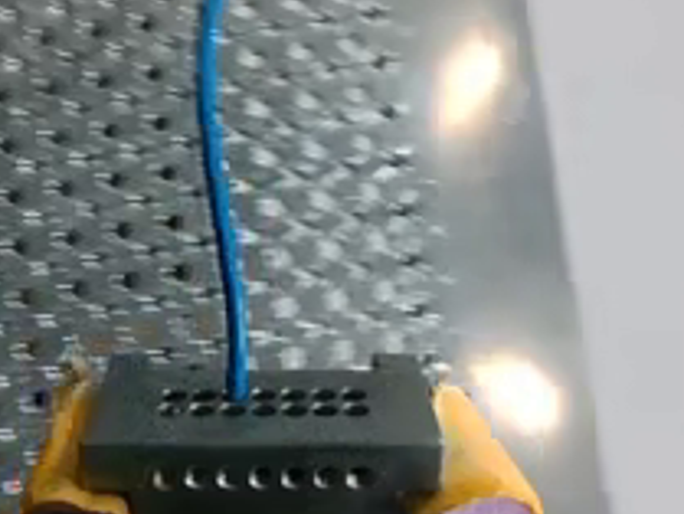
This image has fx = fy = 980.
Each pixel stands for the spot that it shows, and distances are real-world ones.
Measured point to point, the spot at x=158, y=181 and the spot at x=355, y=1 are 10.6 cm apart.
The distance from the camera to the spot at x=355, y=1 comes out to 39.5 cm.
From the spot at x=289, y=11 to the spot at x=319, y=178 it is 6.7 cm.
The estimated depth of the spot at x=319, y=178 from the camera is 38.5 cm.
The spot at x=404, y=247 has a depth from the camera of 38.7 cm.
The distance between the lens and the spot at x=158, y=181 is 37.6 cm.
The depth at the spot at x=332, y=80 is 39.0 cm.
